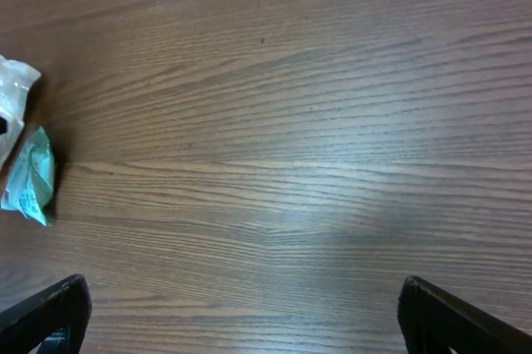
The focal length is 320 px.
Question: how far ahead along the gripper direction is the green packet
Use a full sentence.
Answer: Along the tool axis, the green packet sits beyond the tool tip by 295 millimeters.

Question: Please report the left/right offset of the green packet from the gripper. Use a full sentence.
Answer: Measured left/right from the fingertips, the green packet sits 285 millimeters left.

